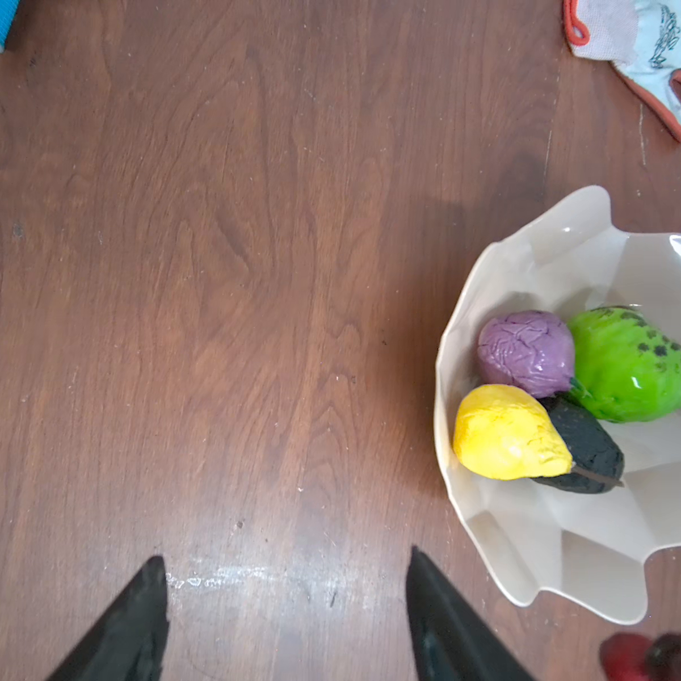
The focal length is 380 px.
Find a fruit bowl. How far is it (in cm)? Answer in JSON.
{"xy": [572, 545], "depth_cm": 26.6}
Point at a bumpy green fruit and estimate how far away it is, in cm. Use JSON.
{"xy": [637, 374], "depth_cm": 23.4}
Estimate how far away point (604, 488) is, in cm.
25.3
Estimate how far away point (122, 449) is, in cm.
23.1
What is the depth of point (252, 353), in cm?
25.3
